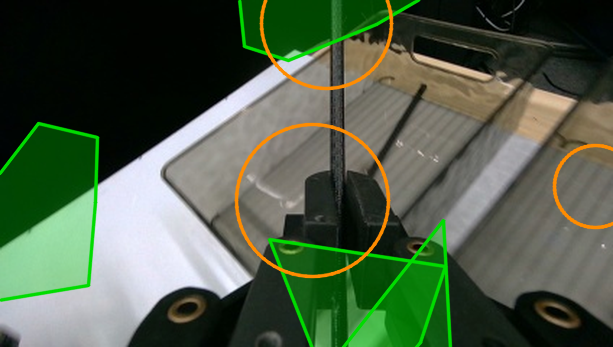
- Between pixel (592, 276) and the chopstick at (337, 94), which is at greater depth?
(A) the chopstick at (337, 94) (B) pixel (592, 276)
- (B) pixel (592, 276)
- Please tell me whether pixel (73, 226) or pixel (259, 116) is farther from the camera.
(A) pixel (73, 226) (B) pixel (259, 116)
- (A) pixel (73, 226)
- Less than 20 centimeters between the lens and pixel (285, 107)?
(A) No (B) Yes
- (A) No
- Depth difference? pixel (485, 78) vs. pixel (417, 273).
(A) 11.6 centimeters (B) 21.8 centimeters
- (B) 21.8 centimeters
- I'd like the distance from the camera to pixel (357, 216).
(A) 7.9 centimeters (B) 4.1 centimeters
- (A) 7.9 centimeters
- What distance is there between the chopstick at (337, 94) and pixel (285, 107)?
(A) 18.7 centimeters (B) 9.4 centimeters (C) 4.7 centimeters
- (A) 18.7 centimeters
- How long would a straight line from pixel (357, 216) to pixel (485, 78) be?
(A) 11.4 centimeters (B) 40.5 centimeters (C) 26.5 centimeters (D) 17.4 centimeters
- (C) 26.5 centimeters
